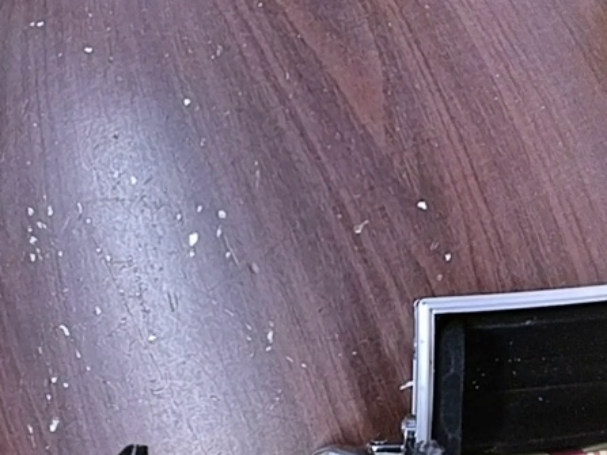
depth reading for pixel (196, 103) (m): 0.193
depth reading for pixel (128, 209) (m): 0.190
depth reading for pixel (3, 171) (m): 0.207
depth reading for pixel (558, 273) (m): 0.157
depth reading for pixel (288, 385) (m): 0.167
